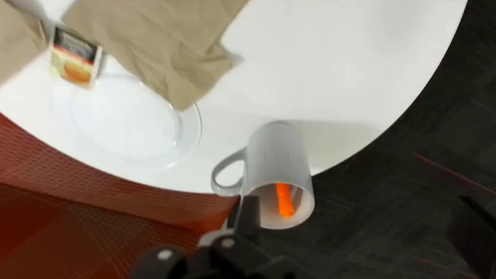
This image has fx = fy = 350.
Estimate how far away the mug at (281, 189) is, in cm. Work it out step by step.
True span: about 12.3 cm
Edge pixels: (245, 148), (307, 218)
Span in pixels = sqrt((307 - 245)^2 + (218 - 148)^2) = 94 px
Distance = focal length * true span / span in pixels = 350 * 12.3 / 94 = 45.8 cm
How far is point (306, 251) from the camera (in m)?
1.987
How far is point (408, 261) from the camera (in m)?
2.117
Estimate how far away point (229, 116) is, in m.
0.471
